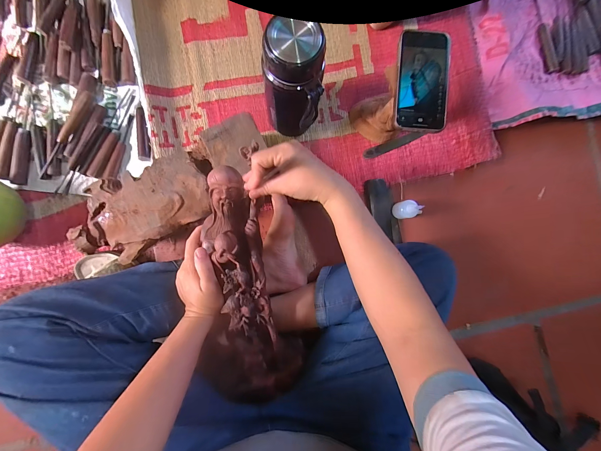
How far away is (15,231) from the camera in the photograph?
0.474m

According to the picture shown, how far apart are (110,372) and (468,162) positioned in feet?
2.363

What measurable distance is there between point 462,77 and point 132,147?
71.5 centimetres

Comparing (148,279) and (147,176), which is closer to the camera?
(148,279)

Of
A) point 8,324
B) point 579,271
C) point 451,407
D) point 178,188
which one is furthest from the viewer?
point 579,271

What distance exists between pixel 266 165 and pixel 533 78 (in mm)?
662

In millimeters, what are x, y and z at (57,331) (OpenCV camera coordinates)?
(-297, 130, 310)

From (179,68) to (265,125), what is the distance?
0.698 feet

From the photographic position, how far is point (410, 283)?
0.310 meters

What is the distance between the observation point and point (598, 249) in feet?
2.038

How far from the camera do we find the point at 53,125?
0.502m

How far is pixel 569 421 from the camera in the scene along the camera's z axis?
52.3cm

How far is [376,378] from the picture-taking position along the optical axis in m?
0.351

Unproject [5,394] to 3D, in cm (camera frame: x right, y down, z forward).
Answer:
(-33.2, 19.1, 28.6)

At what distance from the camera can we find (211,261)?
357 mm

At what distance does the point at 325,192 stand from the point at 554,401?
2.250 feet

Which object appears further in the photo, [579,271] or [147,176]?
[579,271]

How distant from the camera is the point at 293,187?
1.040ft

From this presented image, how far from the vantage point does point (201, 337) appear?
1.139 feet

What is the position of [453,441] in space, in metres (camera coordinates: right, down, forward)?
(0.119, 0.168, 0.198)

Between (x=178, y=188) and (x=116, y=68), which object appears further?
(x=116, y=68)

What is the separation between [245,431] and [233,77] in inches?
24.82

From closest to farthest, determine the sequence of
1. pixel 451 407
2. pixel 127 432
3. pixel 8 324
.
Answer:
pixel 451 407 < pixel 127 432 < pixel 8 324
